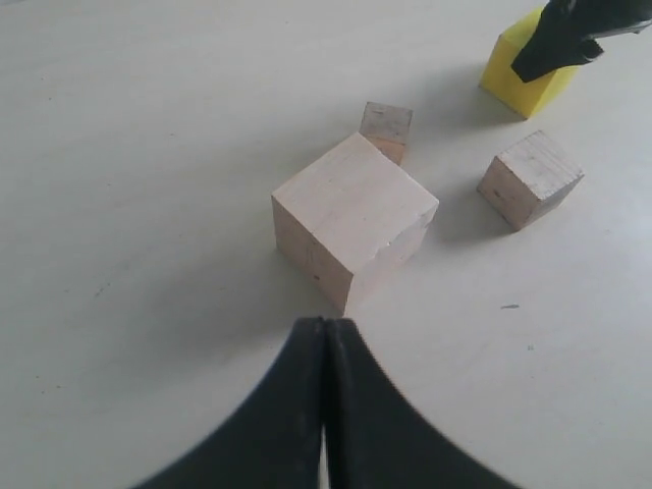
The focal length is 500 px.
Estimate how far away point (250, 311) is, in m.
0.37
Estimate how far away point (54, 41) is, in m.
0.50
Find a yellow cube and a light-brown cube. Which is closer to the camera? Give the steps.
Yellow cube: pixel (524, 97), depth ≈ 45.5 cm
Light-brown cube: pixel (351, 214), depth ≈ 32.2 cm
Depths: 32.2 < 45.5
Answer: light-brown cube
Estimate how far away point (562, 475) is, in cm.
32.3
